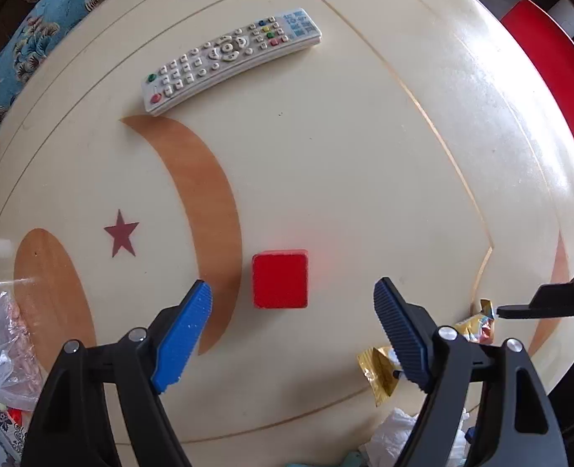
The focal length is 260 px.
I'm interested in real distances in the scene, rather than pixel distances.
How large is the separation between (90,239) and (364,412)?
0.263 meters

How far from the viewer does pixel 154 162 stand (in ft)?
0.555

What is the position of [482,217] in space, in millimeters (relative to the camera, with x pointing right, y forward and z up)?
(144, 149, 10)

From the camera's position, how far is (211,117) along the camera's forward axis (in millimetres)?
166

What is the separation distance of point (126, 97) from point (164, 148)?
0.260ft

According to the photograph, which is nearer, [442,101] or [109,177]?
[442,101]

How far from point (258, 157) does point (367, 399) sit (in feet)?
0.624

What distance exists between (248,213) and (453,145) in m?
0.155

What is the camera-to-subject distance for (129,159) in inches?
6.75

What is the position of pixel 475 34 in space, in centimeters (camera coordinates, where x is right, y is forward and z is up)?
(19.3, 14.6, 20.0)

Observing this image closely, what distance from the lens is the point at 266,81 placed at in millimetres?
162

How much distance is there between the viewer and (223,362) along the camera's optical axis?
0.164 metres

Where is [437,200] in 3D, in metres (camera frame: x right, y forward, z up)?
(0.102, 0.153, 0.021)

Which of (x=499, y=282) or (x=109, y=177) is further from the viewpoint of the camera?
(x=109, y=177)

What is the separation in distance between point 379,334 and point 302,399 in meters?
0.073

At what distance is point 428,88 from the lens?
15.2 cm

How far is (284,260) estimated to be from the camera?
5.12 inches

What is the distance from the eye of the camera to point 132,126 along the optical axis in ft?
0.563

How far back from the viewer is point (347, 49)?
0.517ft

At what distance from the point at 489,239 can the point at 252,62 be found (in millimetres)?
217
